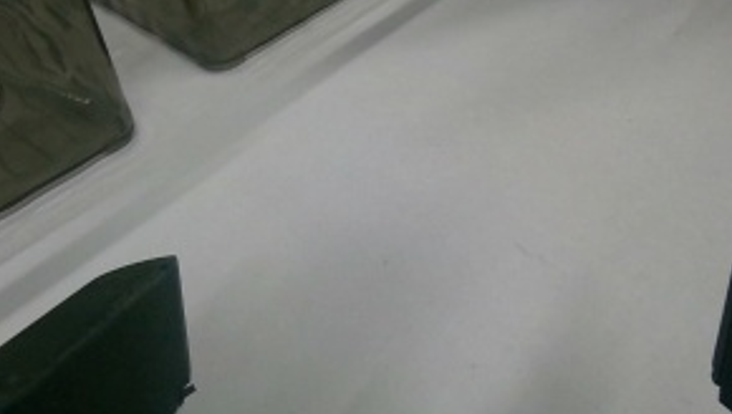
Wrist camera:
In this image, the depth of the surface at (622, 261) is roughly 6.4 inches.
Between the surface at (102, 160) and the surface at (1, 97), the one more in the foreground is the surface at (1, 97).
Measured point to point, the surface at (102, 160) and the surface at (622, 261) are 6.7 inches apart.
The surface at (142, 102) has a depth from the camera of 8.1 inches.
